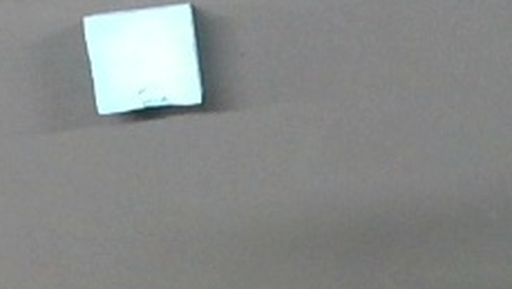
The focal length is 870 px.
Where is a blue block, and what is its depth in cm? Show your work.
Position in the image: (139, 48)
Edge pixels: (92, 65), (194, 53)
Apparent size = sqrt((194 - 92)^2 + (65 - 53)^2) = 103 px
Actual size: about 6.0 cm
Distance from the camera = focal length * actual size / apparent size = 870 * 6.0 / 103 = 50.7 cm
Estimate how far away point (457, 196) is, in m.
0.585
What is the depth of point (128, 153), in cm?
57.8
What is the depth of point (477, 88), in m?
0.569
